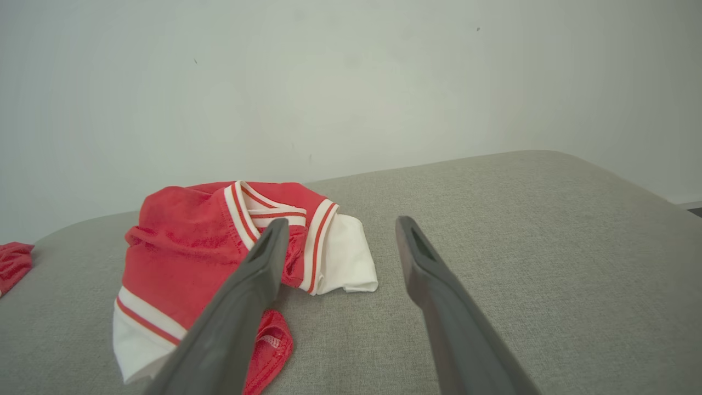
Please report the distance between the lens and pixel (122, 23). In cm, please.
Around 53.8 centimeters.
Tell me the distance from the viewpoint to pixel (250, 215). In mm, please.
Around 234 millimeters.
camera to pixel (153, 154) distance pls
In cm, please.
About 67.1 centimeters from the camera.
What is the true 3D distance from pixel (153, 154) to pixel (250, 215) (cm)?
Approximately 62.1 centimeters.
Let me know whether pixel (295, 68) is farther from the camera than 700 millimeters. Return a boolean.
False
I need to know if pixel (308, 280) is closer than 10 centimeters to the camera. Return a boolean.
False
